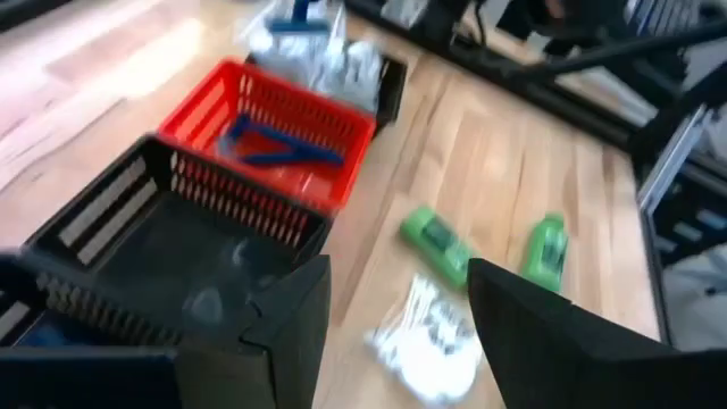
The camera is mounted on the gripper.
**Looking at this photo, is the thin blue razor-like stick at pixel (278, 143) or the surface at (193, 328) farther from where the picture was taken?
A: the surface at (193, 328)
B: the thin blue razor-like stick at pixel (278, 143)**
B

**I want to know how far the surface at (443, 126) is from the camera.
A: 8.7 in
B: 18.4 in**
B

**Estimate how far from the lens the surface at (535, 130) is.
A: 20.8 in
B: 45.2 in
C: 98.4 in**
A

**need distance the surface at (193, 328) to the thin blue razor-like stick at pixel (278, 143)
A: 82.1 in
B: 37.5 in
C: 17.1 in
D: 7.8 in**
D

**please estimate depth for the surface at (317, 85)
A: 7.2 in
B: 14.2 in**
B

